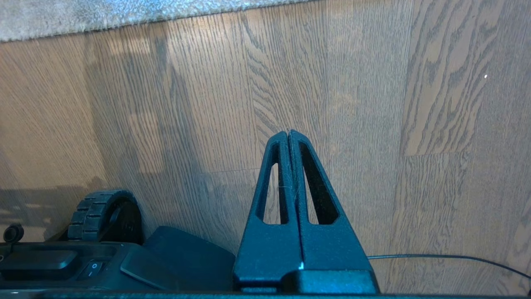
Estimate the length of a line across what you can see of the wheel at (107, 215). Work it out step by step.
Real size ≈ 12.8 cm
Edges: (73, 213), (141, 217)
Apparent size = sqrt((141 - 73)^2 + (217 - 213)^2) = 68 px
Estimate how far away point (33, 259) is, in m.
0.35
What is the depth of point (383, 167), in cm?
49.0
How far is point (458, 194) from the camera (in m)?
0.51
